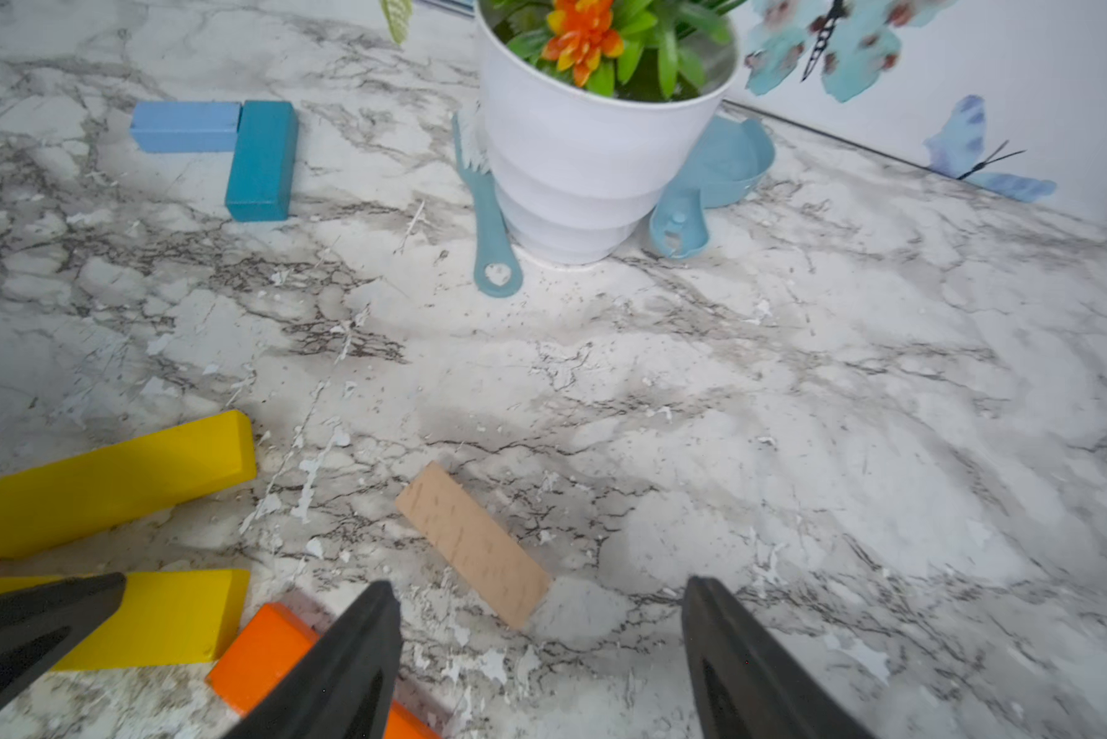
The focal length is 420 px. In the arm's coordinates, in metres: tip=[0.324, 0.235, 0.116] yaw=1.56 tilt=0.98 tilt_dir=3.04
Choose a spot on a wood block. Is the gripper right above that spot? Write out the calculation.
Wood block: pixel (444, 513)
Spot straight below the gripper: (503, 613)
Gap right in the image ≈ -0.028 m
Gap up in the image ≈ 0.037 m
Image right, in the arm's axes = (cos(yaw), sin(yaw)) = (cos(1.56), sin(1.56)) = (0.011, 1.000)
Image up, in the arm's axes = (-sin(yaw), cos(yaw)) = (-1.000, 0.011)
Move = gap right × image right + gap up × image up = -0.028 × (0.011, 1.000) + 0.037 × (-1.000, 0.011) = (-0.037, -0.028) m
Goal = tip + move = (0.324, 0.235) + (-0.037, -0.028) = (0.287, 0.207) m
Distance to move = √((-0.037)² + (-0.028)²) = 0.046 m
Lined up (within 0.02 m)? 0.046 ≥ 0.02, so no
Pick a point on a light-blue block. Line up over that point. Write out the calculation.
Light-blue block: pixel (172, 125)
Spot straight below the gripper: (503, 613)
Gap right in the image ≈ -0.221 m
Gap up in the image ≈ 0.249 m
Image right, in the arm's axes = (cos(yaw), sin(yaw)) = (cos(1.56), sin(1.56)) = (0.011, 1.000)
Image up, in the arm's axes = (-sin(yaw), cos(yaw)) = (-1.000, 0.011)
Move = gap right × image right + gap up × image up = -0.221 × (0.011, 1.000) + 0.249 × (-1.000, 0.011) = (-0.251, -0.218) m
Goal = tip + move = (0.324, 0.235) + (-0.251, -0.218) = (0.073, 0.017) m
Distance to move = √((-0.251)² + (-0.218)²) = 0.332 m
Lined up before moving (within 0.02 m)? 0.332 ≥ 0.02, so no
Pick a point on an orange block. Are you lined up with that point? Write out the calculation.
Orange block: pixel (275, 640)
Spot straight below the gripper: (503, 613)
Gap right in the image ≈ -0.088 m
Gap up in the image ≈ -0.009 m
Image right, in the arm's axes = (cos(yaw), sin(yaw)) = (cos(1.56), sin(1.56)) = (0.011, 1.000)
Image up, in the arm's axes = (-sin(yaw), cos(yaw)) = (-1.000, 0.011)
Move = gap right × image right + gap up × image up = -0.088 × (0.011, 1.000) + (-0.009) × (-1.000, 0.011) = (0.008, -0.088) m
Goal = tip + move = (0.324, 0.235) + (0.008, -0.088) = (0.332, 0.147) m
Distance to move = √(0.008² + (-0.088)²) = 0.088 m
Lined up (within 0.02 m)? 0.088 ≥ 0.02, so no
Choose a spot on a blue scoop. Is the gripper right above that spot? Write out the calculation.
Blue scoop: pixel (729, 161)
Spot straight below the gripper: (503, 613)
Gap right in the image ≈ 0.173 m
Gap up in the image ≈ 0.306 m
Image right, in the arm's axes = (cos(yaw), sin(yaw)) = (cos(1.56), sin(1.56)) = (0.011, 1.000)
Image up, in the arm's axes = (-sin(yaw), cos(yaw)) = (-1.000, 0.011)
Move = gap right × image right + gap up × image up = 0.173 × (0.011, 1.000) + 0.306 × (-1.000, 0.011) = (-0.304, 0.176) m
Goal = tip + move = (0.324, 0.235) + (-0.304, 0.176) = (0.020, 0.411) m
Distance to move = √((-0.304)² + 0.176²) = 0.351 m
Lined up (within 0.02 m)? 0.351 ≥ 0.02, so no
